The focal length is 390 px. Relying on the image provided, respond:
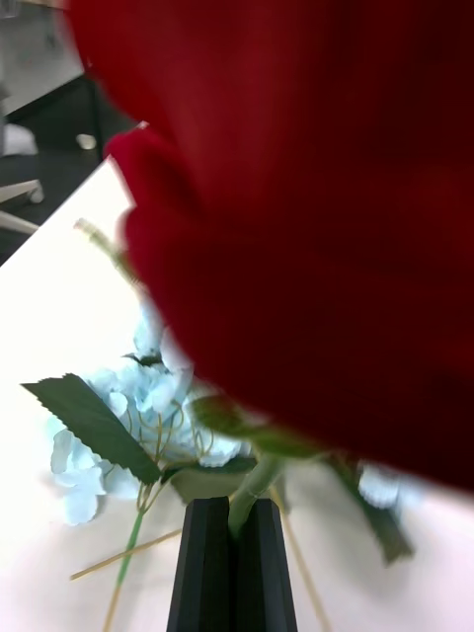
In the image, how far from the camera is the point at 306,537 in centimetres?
30.6

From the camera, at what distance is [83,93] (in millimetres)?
2651

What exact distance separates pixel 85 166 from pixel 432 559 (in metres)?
2.18

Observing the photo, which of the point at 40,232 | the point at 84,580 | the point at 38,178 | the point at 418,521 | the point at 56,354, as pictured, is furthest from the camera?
the point at 38,178

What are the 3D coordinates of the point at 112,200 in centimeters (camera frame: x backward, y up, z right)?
(-58.8, 17.6, -18.7)

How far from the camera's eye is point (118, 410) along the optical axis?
0.923 ft

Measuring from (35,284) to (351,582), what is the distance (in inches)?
17.17

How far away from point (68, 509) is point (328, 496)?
21.3cm

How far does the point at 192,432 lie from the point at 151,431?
3.1 cm

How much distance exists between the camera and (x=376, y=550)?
0.30 meters

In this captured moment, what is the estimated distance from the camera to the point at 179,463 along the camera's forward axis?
11.82 inches

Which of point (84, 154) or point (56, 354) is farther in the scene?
point (84, 154)

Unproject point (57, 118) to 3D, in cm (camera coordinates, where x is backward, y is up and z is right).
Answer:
(-234.4, 120.9, -108.3)

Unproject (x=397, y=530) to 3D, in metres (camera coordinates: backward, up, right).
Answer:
(-0.308, -0.173, 0.131)

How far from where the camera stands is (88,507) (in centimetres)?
30.5

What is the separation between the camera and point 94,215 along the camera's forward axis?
1.832 ft

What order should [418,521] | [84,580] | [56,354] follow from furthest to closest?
[56,354] → [418,521] → [84,580]

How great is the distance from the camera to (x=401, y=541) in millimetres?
304

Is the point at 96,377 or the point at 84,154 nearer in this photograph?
the point at 96,377

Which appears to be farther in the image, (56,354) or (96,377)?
(56,354)

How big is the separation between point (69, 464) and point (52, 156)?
7.048 ft

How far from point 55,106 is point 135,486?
9.298 ft

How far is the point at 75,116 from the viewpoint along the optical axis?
2.40 meters
